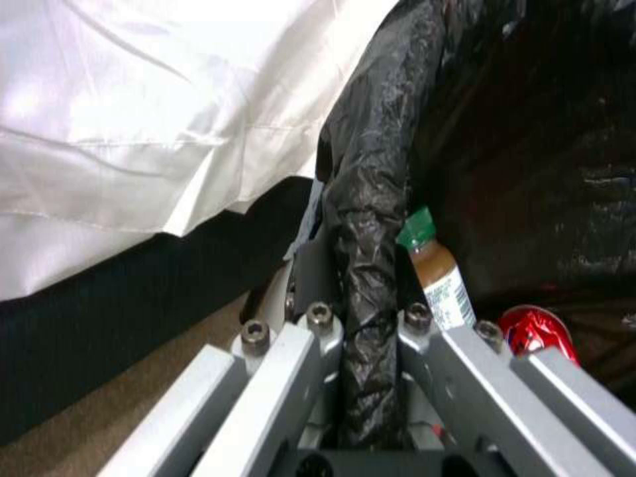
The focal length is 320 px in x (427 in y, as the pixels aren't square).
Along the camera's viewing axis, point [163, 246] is 27 centimetres out.
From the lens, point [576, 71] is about 15 centimetres away.
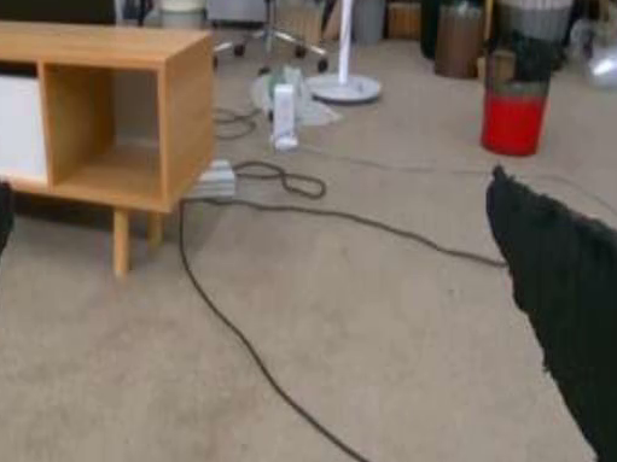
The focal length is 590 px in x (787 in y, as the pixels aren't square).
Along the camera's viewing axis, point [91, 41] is 124 centimetres out.
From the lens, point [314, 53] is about 290 centimetres away.
